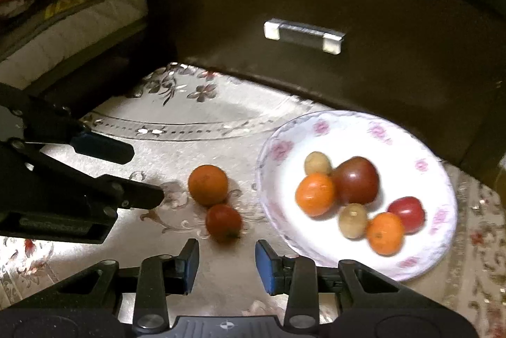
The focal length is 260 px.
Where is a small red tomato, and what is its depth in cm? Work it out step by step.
Position in the image: (224, 223)
Opposite edges: (205, 224), (243, 224)
Size in pixels = 243 - 205 = 38 px
Real size ~ 2.9 cm
Depth = focal length * real size / size in pixels = 260 * 2.9 / 38 = 19.8 cm
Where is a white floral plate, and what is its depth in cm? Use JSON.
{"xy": [436, 251], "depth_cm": 13.8}
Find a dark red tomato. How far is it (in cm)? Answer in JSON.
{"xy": [355, 180], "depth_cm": 18.0}
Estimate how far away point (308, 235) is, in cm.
18.8
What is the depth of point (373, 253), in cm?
17.1
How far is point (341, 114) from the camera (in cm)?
24.6
